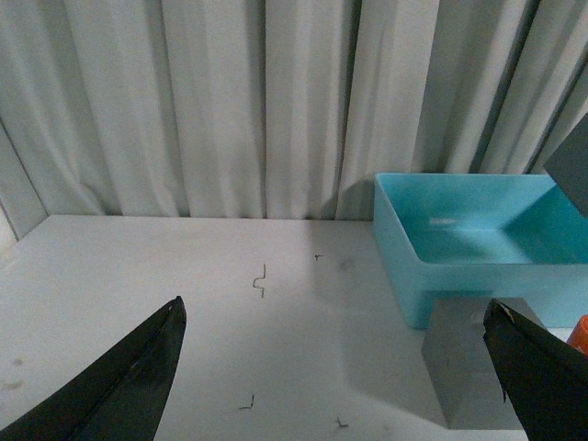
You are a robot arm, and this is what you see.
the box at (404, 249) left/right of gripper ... Right.
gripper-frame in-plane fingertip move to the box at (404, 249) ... Right: 121 mm, down: 168 mm.
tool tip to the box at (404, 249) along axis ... 279 mm.
